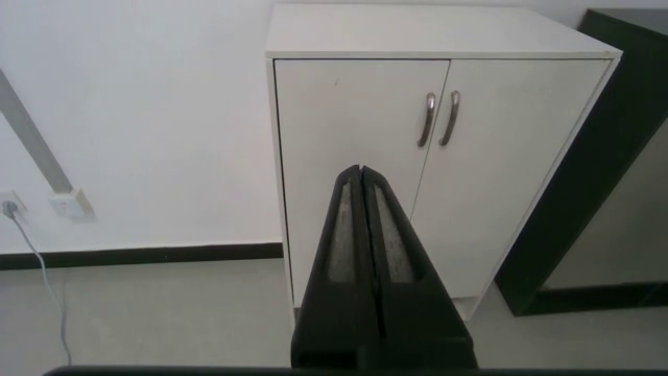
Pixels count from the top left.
Input: Give me the direct distance from the handles at (452, 120) to the spot at (73, 289).
Output: The vector from the handles at (452, 120) to the spot at (73, 289) has a length of 1265 mm.
Input: Give me the direct distance from the spot at (117, 288) to the spot at (86, 336).
Output: The vector from the spot at (117, 288) to the spot at (86, 336) has a length of 159 mm.
Input: Give me the direct distance from the spot at (229, 268) to the spot at (307, 141).
Output: The vector from the spot at (229, 268) to the spot at (307, 141) has a length of 781 mm.
Input: Give me the direct distance from the spot at (119, 107) to the spot at (473, 315).
Output: The vector from the spot at (119, 107) to the spot at (473, 315) has a length of 1176 mm.
Input: the spot at (86, 336) vs the spot at (307, 141), which is further away
Output: Looking at the spot at (86, 336) and the spot at (307, 141), the one further back is the spot at (86, 336).
